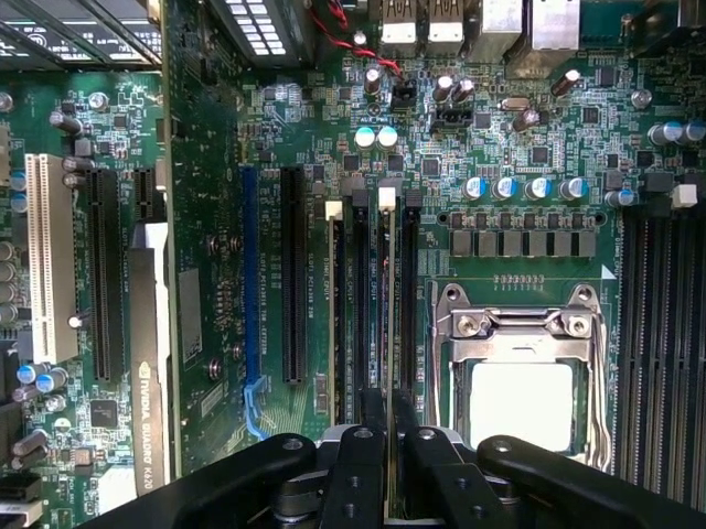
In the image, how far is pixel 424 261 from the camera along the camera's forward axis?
7.29 inches

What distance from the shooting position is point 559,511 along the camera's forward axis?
0.089m

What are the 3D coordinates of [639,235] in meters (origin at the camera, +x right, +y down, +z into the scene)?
(0.120, -0.014, 0.179)

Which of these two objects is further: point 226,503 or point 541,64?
point 541,64

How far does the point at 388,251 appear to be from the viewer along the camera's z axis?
0.182 m

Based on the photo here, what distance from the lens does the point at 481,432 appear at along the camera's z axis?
0.183m

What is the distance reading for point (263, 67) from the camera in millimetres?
180

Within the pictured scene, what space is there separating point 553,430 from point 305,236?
0.133m

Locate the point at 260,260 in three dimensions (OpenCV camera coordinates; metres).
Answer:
(-0.039, -0.004, 0.187)

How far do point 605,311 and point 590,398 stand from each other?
0.038 metres

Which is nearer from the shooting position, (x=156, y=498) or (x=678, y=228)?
(x=156, y=498)

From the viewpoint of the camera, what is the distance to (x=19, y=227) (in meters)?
0.185

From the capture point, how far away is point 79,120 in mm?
185

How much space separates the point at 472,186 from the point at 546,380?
0.087 metres

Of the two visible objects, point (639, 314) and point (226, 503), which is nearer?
point (226, 503)

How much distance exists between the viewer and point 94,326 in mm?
182

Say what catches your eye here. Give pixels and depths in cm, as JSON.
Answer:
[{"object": "motherboard", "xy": [531, 154], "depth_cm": 18.2}, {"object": "white latch", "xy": [386, 197], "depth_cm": 16.5}, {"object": "CPU socket", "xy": [519, 374], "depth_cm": 18.1}]

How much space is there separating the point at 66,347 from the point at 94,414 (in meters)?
0.034
